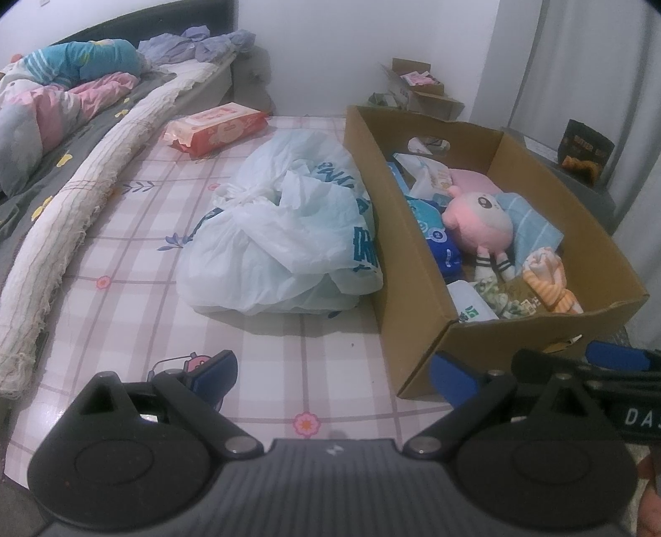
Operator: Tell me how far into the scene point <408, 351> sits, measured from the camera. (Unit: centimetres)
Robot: 21.7cm
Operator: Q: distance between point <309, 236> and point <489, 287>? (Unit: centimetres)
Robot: 15.9cm
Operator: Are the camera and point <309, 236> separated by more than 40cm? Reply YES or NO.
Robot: NO
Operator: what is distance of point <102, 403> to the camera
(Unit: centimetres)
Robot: 7.0cm
